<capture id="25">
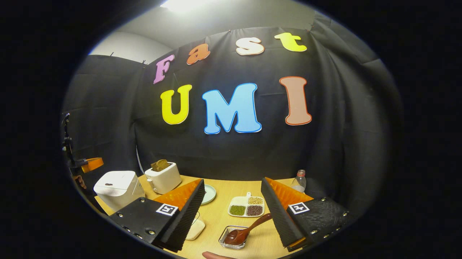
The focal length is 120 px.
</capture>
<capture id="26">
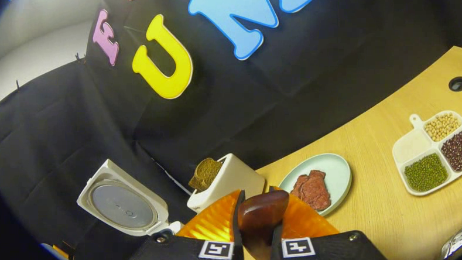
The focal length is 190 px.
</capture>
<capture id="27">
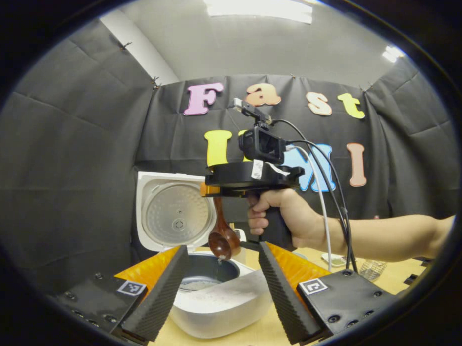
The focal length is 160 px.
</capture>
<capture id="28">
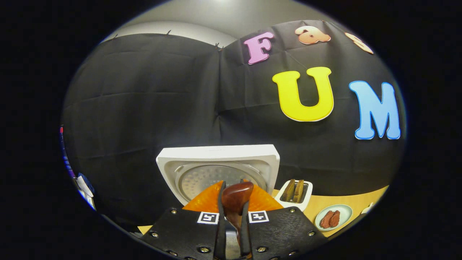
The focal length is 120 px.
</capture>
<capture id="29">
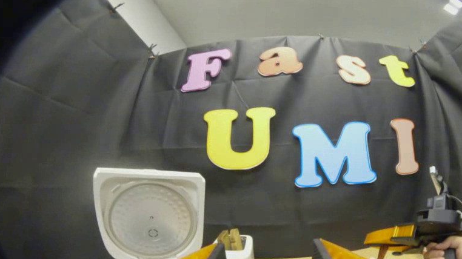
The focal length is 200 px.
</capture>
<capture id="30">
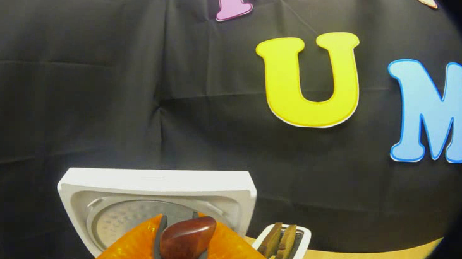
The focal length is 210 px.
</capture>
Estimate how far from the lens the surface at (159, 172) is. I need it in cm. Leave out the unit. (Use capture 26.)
110.6
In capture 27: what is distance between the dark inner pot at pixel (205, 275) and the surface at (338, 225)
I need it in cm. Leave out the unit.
43.7
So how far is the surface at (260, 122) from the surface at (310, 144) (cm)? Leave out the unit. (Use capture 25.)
32.2
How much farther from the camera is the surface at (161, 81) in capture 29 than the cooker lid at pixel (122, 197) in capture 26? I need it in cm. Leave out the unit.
75.0
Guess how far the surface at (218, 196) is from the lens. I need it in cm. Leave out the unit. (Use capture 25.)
54.4
